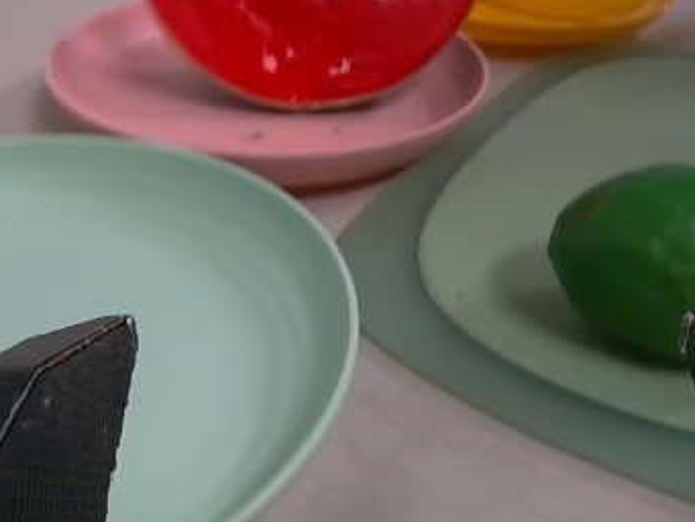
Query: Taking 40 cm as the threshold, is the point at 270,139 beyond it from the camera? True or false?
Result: False
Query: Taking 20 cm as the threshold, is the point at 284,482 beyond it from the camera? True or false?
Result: False
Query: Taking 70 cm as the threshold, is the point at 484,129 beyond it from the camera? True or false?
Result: False
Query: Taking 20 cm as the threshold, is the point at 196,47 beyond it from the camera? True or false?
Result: True
